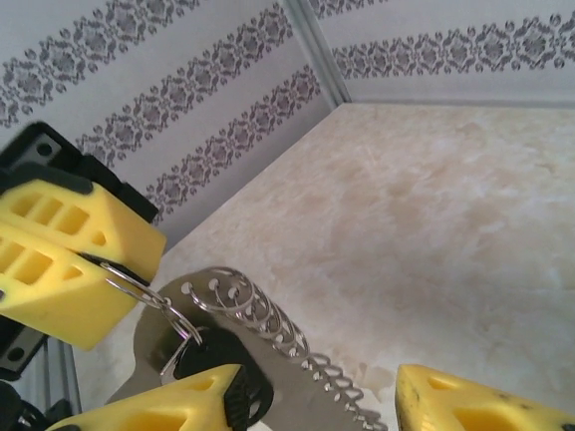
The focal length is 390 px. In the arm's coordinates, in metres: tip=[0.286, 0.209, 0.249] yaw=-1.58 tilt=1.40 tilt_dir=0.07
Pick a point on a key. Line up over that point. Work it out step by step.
Key: pixel (204, 353)
Spot straight below the gripper: below the image
Gap right in the image: about -0.049 m
Gap up in the image: about 0.032 m
Image right, in the arm's axes = (cos(yaw), sin(yaw)) = (cos(-1.58), sin(-1.58)) = (-0.009, -1.000)
Image up, in the arm's axes = (-sin(yaw), cos(yaw)) = (1.000, -0.009)
Move = gap right * image right + gap up * image up = -0.049 * (-0.009, -1.000) + 0.032 * (1.000, -0.009) = (0.032, 0.049) m
Goal = tip + move = (0.286, 0.209) + (0.032, 0.049) = (0.318, 0.258) m
Length of the move = sqrt(0.032^2 + 0.049^2) = 0.059 m
Lined up to begin with (within 0.02 m)? 0.059 >= 0.02, so no
